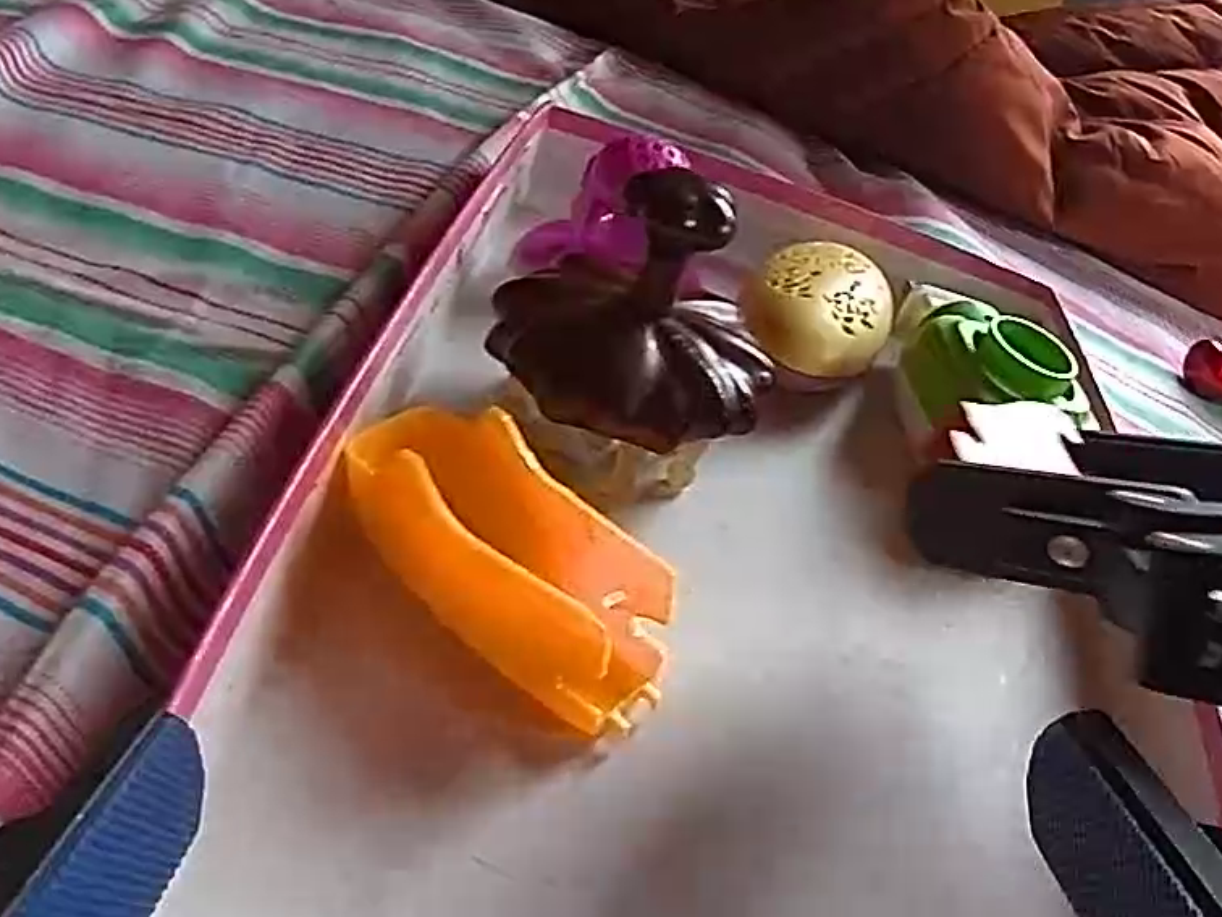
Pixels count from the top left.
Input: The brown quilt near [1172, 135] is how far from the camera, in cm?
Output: Estimated at 46 cm.
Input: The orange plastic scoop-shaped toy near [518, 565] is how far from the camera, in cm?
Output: Estimated at 16 cm.
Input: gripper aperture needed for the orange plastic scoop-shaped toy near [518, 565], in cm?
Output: Looks like 3 cm.
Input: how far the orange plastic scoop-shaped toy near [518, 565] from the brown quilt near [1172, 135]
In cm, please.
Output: Around 47 cm, point to point.
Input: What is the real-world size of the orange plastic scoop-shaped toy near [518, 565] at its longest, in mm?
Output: Somewhere around 73 mm.
